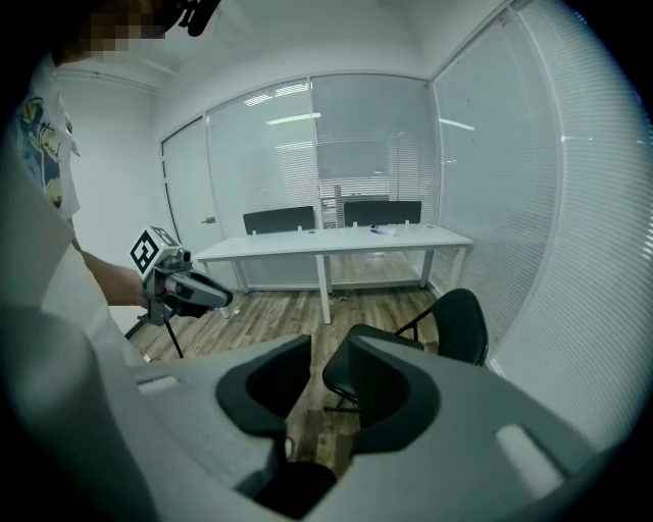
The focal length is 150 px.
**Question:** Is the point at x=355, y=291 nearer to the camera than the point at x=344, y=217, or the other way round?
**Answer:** the point at x=344, y=217

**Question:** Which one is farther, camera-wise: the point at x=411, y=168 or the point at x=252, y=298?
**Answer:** the point at x=252, y=298

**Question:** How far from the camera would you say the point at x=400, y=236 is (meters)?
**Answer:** ~1.15 meters

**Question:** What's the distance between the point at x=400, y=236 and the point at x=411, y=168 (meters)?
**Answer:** ~0.79 meters

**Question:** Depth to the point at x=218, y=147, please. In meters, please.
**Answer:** ~1.28 meters

